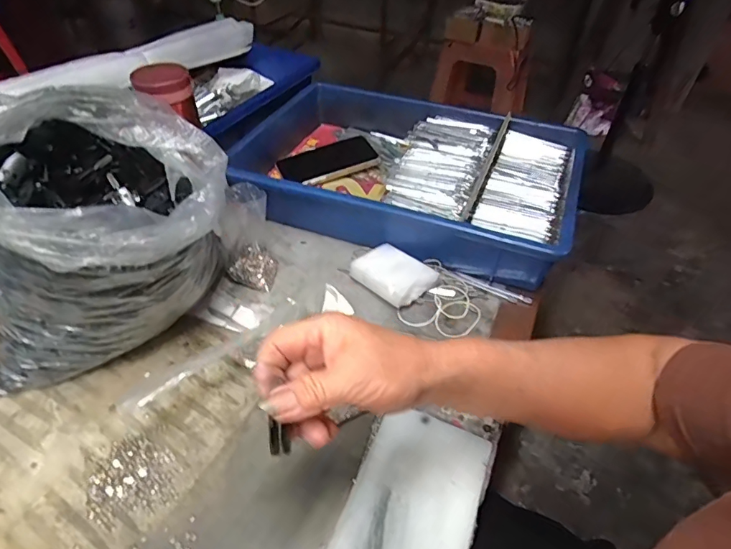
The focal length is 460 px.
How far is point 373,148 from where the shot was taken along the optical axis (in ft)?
2.291

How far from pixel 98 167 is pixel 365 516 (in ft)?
1.182

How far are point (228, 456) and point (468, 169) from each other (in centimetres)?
44.0

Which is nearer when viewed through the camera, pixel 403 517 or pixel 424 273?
pixel 403 517

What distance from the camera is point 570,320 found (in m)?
1.275

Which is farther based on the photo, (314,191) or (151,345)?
(314,191)

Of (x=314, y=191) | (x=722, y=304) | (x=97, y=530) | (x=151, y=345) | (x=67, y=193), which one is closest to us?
(x=97, y=530)

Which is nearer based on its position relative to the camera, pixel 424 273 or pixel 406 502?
pixel 406 502

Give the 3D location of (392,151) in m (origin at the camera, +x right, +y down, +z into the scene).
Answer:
(0.042, -0.191, 0.710)

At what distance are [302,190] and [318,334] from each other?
0.292 m

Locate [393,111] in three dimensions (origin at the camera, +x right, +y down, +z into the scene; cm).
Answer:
(4.4, -25.3, 71.0)

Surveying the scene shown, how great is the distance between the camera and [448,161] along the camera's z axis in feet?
2.018

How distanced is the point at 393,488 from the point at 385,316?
0.599ft

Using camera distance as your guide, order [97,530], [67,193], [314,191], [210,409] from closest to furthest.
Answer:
[97,530], [67,193], [210,409], [314,191]

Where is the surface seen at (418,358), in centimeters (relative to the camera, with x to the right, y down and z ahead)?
(3.1, 5.0, 27.4)

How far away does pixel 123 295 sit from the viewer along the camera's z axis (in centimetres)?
35.3

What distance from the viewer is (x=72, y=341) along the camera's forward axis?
37.8 cm

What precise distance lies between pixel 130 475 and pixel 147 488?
0.018 metres

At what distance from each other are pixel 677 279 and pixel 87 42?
2481 mm

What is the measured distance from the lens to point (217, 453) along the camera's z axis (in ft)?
1.264

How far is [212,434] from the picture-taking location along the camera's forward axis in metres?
0.397

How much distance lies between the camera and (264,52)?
82.4 centimetres

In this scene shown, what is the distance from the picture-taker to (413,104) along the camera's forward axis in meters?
0.690
